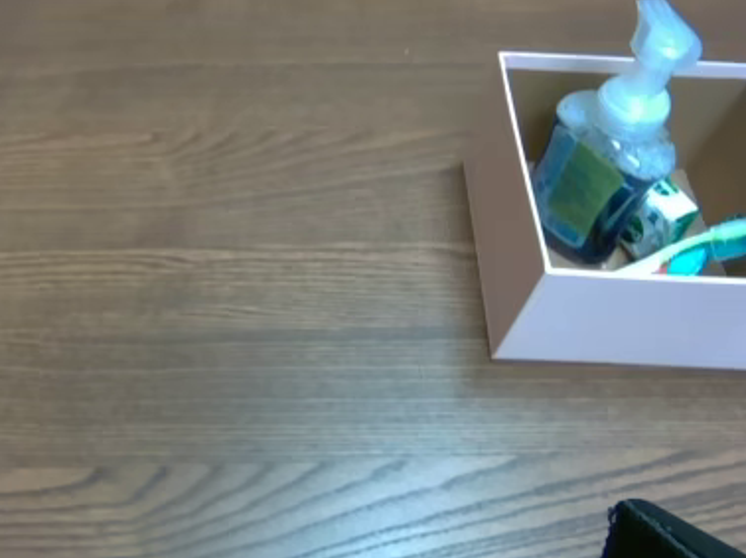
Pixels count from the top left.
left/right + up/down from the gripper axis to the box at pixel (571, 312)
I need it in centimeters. 15.9 right, 9.9 down
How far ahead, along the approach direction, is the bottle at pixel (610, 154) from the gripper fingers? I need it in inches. 12.5
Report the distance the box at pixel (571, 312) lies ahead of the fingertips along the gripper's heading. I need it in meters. 0.255
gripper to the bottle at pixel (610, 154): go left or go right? right
